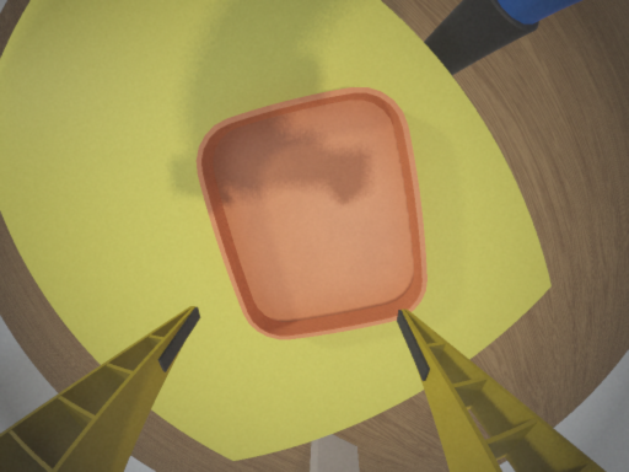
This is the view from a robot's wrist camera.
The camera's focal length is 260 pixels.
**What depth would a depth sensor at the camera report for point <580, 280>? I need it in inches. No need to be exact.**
40

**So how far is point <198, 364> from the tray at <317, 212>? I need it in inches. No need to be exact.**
11

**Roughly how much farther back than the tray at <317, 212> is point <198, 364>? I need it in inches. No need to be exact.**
3

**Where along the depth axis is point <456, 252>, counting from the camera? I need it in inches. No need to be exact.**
10

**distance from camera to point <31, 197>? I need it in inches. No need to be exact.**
10

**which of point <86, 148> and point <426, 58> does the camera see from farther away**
point <86, 148>

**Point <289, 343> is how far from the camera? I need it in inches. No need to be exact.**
12

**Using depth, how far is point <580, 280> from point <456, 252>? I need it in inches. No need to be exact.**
71

